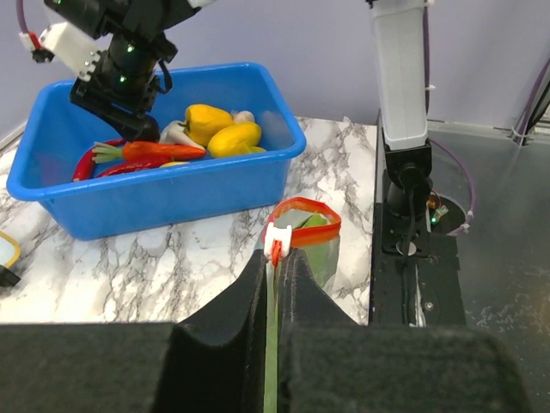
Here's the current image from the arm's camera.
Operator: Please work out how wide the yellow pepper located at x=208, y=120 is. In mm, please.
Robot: 78
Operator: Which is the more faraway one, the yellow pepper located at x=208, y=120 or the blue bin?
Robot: yellow pepper
